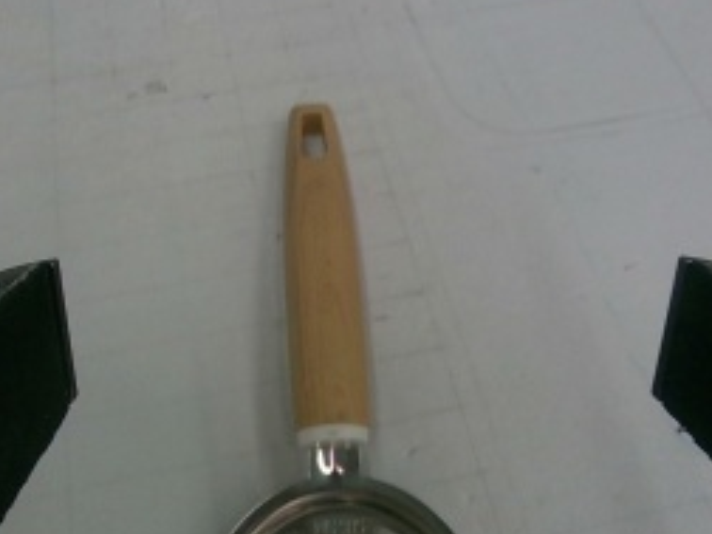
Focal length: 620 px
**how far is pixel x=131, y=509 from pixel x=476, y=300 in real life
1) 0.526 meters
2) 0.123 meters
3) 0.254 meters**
2

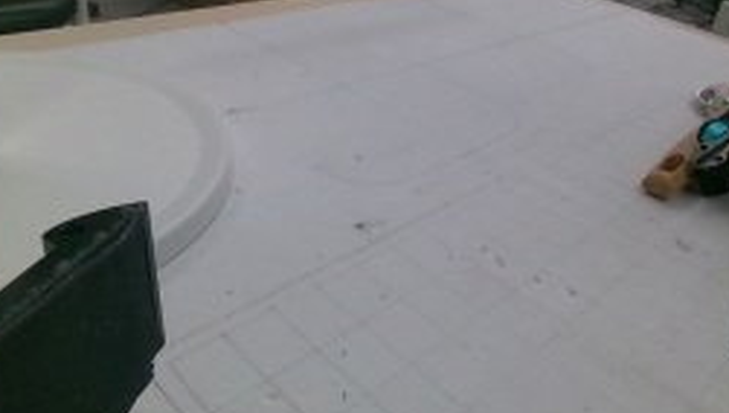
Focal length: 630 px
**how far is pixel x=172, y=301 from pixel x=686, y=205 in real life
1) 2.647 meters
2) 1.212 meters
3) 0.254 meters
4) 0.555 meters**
3

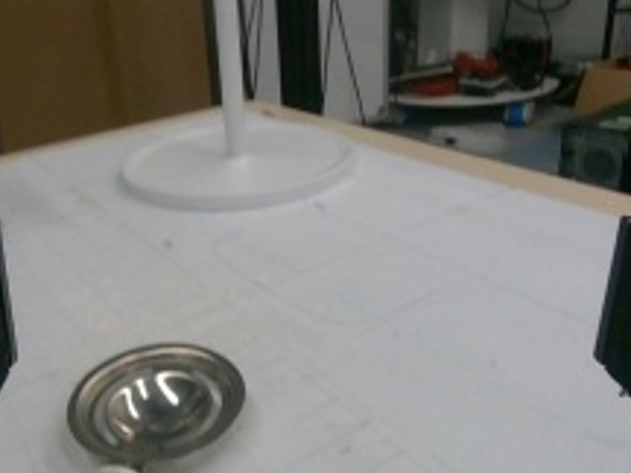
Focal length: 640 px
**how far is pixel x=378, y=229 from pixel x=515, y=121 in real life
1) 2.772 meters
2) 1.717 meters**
1

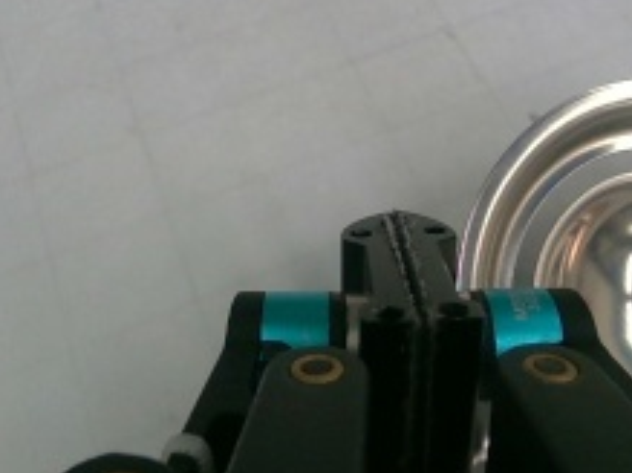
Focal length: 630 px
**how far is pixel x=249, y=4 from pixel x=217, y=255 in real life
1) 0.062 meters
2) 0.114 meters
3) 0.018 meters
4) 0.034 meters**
1

